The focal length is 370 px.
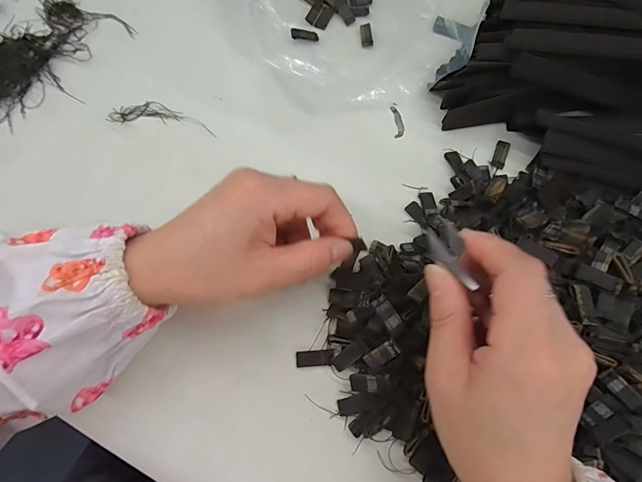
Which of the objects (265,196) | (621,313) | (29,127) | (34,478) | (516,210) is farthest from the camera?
(34,478)

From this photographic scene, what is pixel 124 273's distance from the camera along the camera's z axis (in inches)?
6.79

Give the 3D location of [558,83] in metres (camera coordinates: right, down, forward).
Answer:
(0.177, -0.118, 0.274)

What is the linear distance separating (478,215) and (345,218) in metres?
0.103

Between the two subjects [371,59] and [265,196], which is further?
[371,59]

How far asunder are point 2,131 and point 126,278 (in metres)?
0.207

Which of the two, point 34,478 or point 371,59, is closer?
point 371,59

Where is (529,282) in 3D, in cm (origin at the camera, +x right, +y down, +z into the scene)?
(8.4, 1.7, 14.8)

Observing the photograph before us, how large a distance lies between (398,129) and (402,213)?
7.6 centimetres

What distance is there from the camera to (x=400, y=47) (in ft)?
1.065

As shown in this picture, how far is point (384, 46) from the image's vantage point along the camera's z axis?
326mm

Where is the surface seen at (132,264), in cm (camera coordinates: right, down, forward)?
(-9.0, 1.1, 17.6)

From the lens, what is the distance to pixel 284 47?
0.321 m

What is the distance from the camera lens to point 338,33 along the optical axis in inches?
13.14

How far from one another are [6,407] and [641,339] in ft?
1.113

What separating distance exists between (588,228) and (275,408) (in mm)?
238

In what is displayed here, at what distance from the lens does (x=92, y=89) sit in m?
0.298

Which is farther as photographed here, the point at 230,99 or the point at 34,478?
the point at 34,478

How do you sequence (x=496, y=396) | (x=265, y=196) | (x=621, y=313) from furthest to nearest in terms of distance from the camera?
(x=621, y=313) → (x=265, y=196) → (x=496, y=396)

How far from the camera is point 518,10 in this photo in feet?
0.978

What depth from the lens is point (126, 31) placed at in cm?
32.4

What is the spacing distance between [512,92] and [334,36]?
0.161 meters

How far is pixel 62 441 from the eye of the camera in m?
0.394
